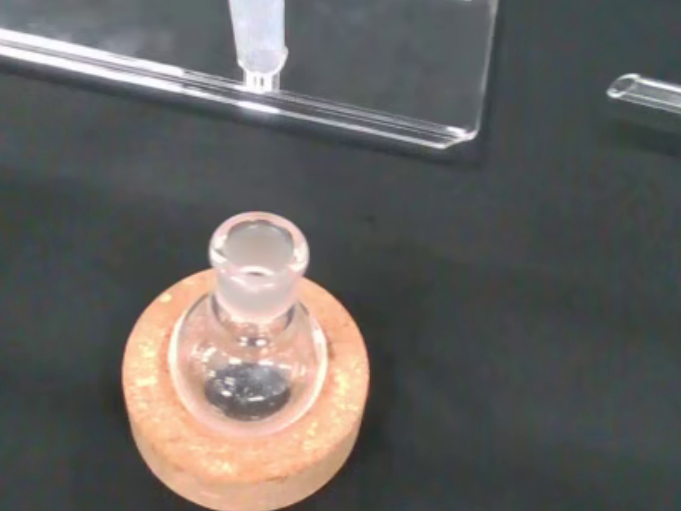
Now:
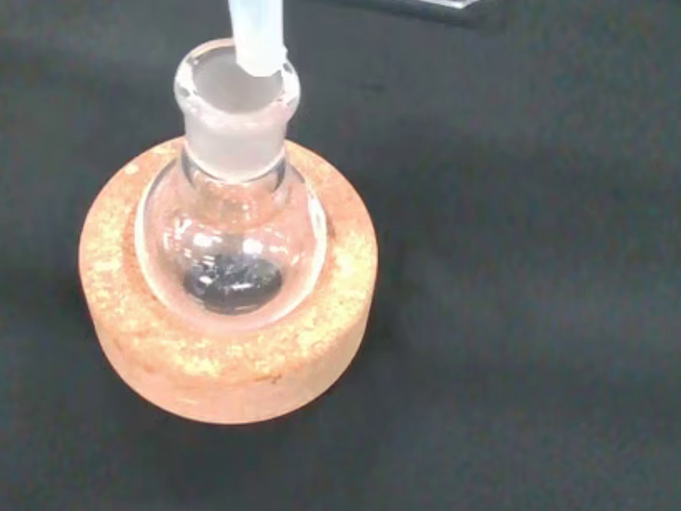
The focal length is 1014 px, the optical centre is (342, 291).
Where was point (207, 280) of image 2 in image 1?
[227, 394]
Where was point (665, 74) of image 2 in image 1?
[616, 208]
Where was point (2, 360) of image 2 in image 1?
[54, 456]
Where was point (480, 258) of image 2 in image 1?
[456, 370]
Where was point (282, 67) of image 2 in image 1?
[295, 234]
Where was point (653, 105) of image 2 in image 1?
[605, 236]
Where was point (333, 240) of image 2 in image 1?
[332, 360]
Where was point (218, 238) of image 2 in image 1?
[238, 361]
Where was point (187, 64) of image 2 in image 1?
[219, 235]
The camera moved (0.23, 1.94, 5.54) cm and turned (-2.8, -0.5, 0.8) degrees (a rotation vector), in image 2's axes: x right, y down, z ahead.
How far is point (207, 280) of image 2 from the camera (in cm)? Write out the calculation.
Same point in image 1: (227, 394)
Lens distortion: small
With the camera's turn undone = (227, 394) rotated by (2.8, 0.5, -0.8) degrees = (237, 346)
Shift in y = 346 - 280 = 66 px
Pixels from centre = 346 - 291 = 55 px
Depth = (focal length * move down - pixels from centre * move ahead) / shift = (1014 * 1.94 - 55 * 5.54) / 66 = (1967.16 - 304.7) / 66 = 1662.46 / 66 = 25.2 cm
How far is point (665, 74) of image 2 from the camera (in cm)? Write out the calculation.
Same point in image 1: (616, 208)
Lens distortion: small
With the camera's turn undone = (616, 208) rotated by (2.8, 0.5, -0.8) degrees = (625, 154)
Shift in y = 154 - 74 = 80 px
Pixels from centre = 154 - 291 = -137 px
Depth = (focal length * move down - pixels from centre * move ahead) / shift = (1014 * 1.94 - (-137) * 5.54) / 80 = (1967.16 - (-758.98)) / 80 = 2726.14 / 80 = 34.1 cm
